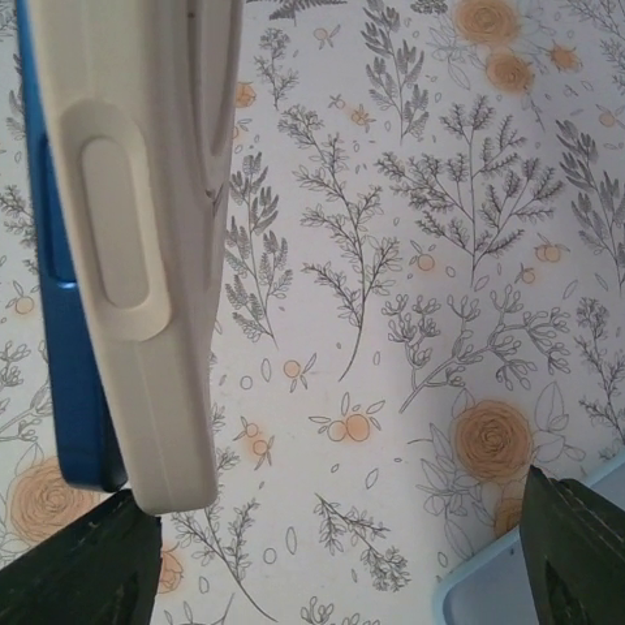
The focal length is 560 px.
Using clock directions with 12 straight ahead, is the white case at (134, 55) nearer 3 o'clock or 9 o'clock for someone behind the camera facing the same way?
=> 9 o'clock
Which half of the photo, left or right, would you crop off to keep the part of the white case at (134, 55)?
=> right
